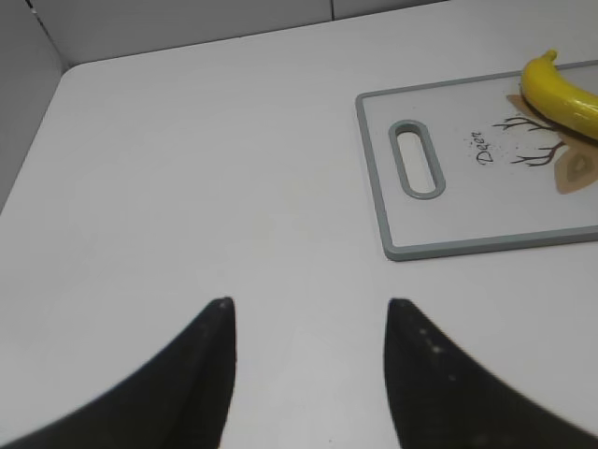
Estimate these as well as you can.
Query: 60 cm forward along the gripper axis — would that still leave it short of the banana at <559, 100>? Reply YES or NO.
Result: NO
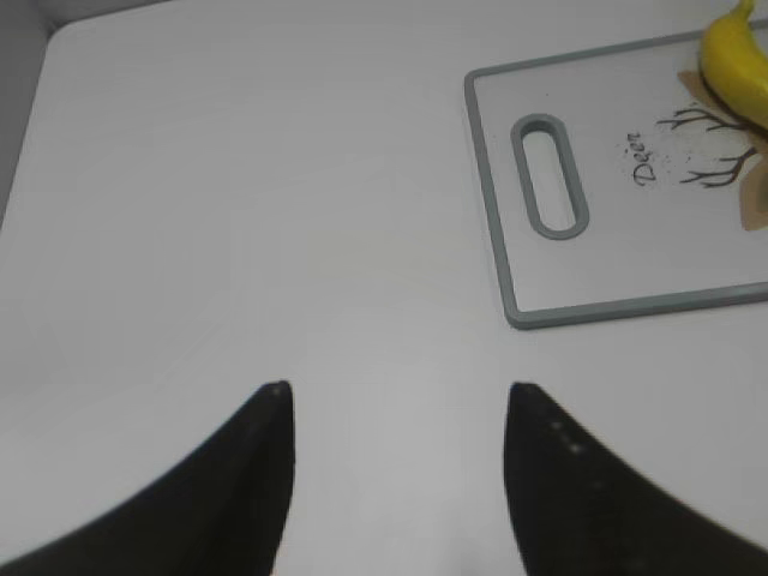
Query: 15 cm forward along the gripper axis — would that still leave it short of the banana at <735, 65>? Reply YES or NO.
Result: YES
